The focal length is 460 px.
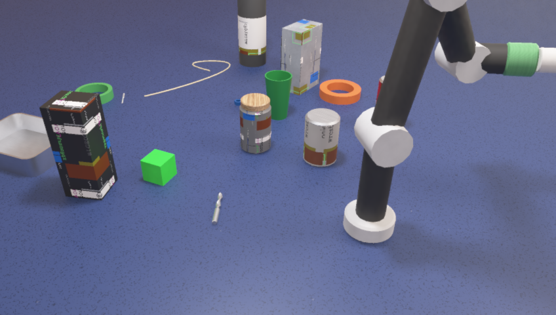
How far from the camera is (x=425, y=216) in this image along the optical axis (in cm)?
87.5

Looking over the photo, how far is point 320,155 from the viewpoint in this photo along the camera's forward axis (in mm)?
987

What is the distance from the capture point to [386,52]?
1.607 m

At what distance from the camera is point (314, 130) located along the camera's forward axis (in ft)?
3.144

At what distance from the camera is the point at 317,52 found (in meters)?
1.308

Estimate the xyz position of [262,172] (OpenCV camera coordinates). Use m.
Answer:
(-0.033, 0.032, 0.989)

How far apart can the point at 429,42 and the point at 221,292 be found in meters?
0.479

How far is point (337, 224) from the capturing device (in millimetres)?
854

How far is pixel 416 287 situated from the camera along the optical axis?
2.396 feet

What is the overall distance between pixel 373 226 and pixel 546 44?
133.0 cm

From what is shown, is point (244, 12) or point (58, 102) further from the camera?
point (244, 12)

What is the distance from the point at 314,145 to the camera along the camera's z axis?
3.205 ft

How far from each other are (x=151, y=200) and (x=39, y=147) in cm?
34.9

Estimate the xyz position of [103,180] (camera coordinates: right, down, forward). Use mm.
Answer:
(-339, 44, 899)

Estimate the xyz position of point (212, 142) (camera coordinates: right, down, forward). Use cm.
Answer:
(-15.5, -3.5, 108.6)

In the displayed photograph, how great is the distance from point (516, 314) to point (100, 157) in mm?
755

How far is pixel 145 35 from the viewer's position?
5.630 ft

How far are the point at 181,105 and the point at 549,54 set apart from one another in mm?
855

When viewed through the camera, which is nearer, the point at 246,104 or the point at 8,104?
the point at 246,104

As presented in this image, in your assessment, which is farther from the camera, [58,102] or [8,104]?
[8,104]

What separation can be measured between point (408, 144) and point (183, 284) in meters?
0.415

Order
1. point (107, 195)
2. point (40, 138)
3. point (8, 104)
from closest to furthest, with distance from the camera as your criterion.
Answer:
point (107, 195), point (40, 138), point (8, 104)

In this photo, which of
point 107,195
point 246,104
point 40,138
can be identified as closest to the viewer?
point 107,195
